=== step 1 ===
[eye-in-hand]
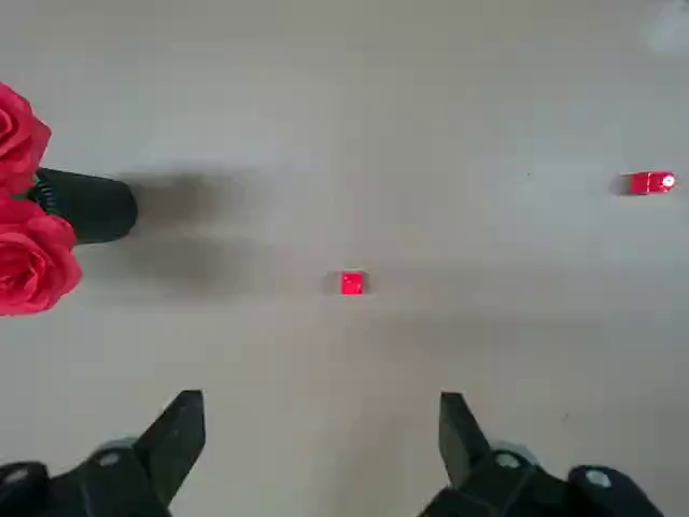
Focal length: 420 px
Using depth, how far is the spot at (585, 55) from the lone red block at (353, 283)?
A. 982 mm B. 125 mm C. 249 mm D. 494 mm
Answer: D. 494 mm
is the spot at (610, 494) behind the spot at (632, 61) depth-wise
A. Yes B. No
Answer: B. No
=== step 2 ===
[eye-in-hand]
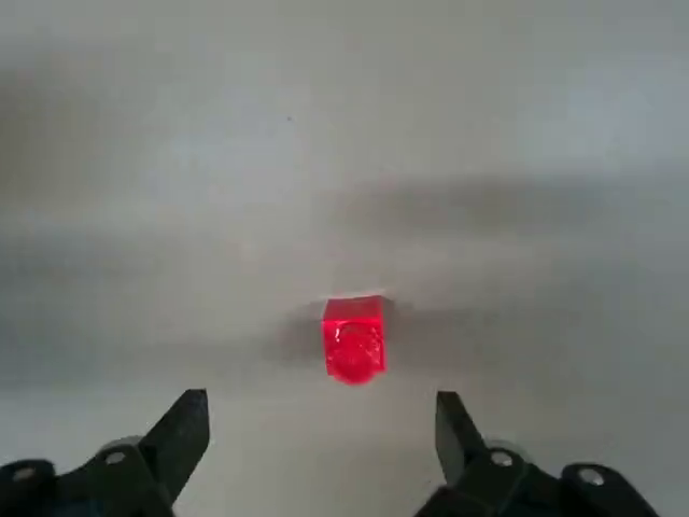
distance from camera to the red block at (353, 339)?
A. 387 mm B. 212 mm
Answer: B. 212 mm
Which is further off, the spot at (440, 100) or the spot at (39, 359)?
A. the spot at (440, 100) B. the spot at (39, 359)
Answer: B. the spot at (39, 359)
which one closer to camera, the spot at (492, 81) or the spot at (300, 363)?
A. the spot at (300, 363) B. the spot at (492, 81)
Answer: B. the spot at (492, 81)
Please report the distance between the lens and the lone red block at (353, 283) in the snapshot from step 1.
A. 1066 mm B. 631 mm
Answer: B. 631 mm
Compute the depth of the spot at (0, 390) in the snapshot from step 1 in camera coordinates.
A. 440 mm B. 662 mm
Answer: B. 662 mm
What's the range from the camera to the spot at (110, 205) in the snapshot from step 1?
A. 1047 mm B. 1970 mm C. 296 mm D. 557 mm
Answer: D. 557 mm
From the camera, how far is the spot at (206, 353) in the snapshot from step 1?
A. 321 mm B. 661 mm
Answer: B. 661 mm
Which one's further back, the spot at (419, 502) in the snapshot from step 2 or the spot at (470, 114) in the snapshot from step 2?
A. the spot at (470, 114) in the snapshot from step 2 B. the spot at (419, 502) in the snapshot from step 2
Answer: B. the spot at (419, 502) in the snapshot from step 2
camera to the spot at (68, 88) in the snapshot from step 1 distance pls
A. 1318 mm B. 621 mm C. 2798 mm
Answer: B. 621 mm
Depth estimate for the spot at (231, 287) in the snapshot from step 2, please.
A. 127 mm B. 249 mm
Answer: B. 249 mm
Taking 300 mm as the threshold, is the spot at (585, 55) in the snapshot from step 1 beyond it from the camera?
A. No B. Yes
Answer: B. Yes
